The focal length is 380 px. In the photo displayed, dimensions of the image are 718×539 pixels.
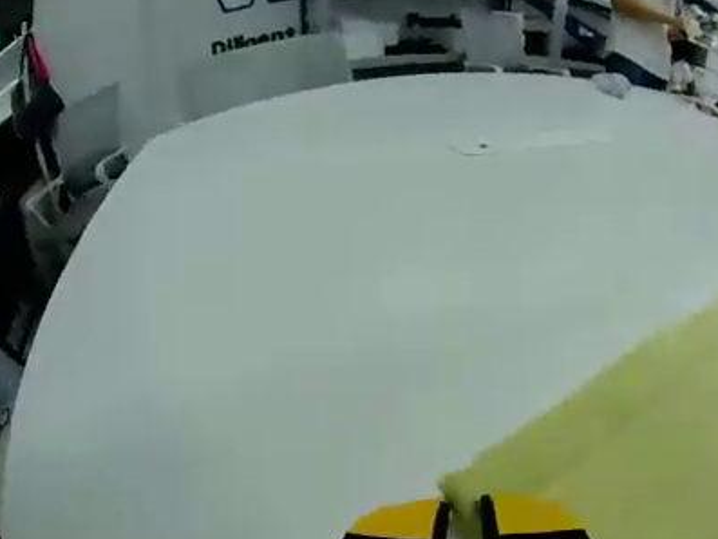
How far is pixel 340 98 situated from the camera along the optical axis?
0.711m

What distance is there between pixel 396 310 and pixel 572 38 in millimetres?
3521

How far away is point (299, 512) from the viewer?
4.91 inches

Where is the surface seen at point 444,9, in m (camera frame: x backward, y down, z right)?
(-2.292, -1.916, 0.467)

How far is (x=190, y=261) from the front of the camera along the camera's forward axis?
0.283 metres

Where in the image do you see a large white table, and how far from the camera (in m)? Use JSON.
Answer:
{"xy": [411, 275], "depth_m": 0.228}

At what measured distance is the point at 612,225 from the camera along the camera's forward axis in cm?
25.3

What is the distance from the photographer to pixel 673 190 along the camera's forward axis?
0.307m

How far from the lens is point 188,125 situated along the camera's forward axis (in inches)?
31.33

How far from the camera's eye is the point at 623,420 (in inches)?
4.75

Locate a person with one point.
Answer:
[648, 11]

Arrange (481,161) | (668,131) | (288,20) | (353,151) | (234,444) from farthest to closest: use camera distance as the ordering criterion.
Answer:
(288,20), (668,131), (353,151), (481,161), (234,444)

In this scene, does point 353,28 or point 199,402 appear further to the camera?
point 353,28

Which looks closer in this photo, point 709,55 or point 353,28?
point 353,28

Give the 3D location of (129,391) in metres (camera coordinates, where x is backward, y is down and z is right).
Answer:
(-0.186, 0.062, -0.138)

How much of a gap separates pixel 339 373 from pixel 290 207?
187 millimetres

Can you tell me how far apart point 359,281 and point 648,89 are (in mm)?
1530

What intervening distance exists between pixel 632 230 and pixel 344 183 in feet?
0.825

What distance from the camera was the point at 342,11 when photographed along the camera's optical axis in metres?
2.125
